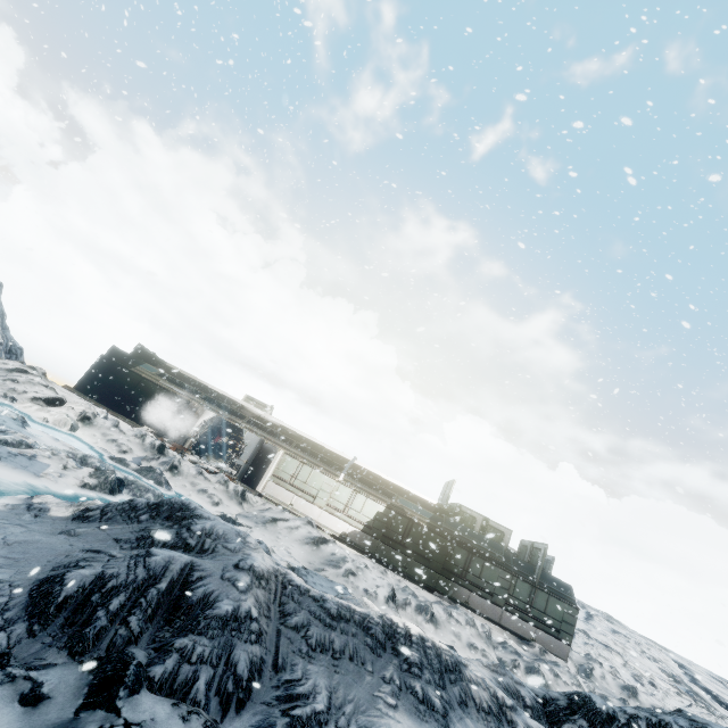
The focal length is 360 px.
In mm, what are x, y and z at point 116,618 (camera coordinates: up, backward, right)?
(-3015, -4316, -2934)

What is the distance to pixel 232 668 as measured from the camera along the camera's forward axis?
4.35 meters

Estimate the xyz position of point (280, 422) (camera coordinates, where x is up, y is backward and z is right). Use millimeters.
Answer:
(-4174, -25938, -5958)

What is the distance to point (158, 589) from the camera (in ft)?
15.5

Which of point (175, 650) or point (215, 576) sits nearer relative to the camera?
point (175, 650)

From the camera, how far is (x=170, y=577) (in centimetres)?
501

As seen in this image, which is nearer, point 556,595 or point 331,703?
point 331,703

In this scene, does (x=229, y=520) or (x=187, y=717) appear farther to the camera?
(x=229, y=520)

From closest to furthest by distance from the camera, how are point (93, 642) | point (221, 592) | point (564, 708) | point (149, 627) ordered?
1. point (93, 642)
2. point (149, 627)
3. point (221, 592)
4. point (564, 708)

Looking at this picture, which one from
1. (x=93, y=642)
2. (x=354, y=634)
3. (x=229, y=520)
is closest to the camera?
(x=93, y=642)

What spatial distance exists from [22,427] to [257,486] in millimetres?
11673

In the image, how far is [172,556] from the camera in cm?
541

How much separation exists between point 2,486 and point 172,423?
51.0ft

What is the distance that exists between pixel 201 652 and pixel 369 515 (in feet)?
57.2

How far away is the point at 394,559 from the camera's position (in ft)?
65.5

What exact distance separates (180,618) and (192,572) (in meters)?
0.78

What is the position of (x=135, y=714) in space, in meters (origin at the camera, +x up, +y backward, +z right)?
(-3.32, -3.45, -2.16)

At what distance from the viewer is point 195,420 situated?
22516 millimetres

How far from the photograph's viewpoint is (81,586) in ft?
14.6

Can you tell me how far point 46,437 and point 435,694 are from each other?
14.9 m

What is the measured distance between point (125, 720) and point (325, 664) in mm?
2614

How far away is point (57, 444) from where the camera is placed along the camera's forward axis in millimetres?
13055

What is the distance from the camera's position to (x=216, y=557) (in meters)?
6.00
